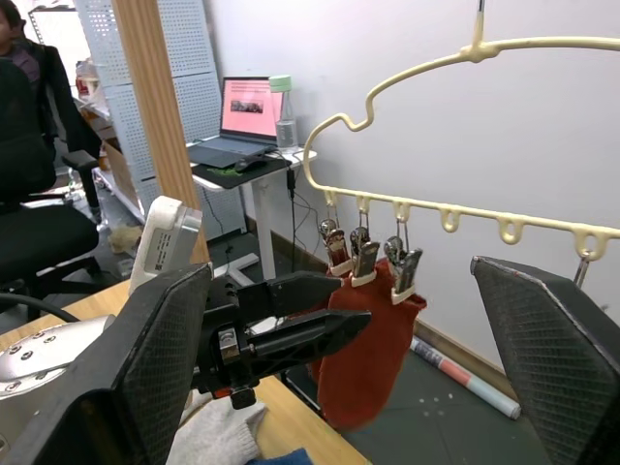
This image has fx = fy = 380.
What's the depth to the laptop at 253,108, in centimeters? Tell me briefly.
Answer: From where the picture was taken, the laptop at 253,108 is about 139.2 cm away.
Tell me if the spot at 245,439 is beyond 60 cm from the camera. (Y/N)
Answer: N
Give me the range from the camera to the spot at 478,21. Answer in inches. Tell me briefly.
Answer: The estimated depth of the spot at 478,21 from the camera is 7.1 in.
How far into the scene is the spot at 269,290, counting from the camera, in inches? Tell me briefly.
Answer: The camera sees the spot at 269,290 at a depth of 9.6 in.
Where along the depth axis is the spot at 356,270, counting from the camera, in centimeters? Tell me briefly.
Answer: Looking through the camera, the spot at 356,270 is about 28.5 cm away.
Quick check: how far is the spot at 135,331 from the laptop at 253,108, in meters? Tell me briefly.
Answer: Taking depth into account, the spot at 135,331 and the laptop at 253,108 are 1.418 m apart.
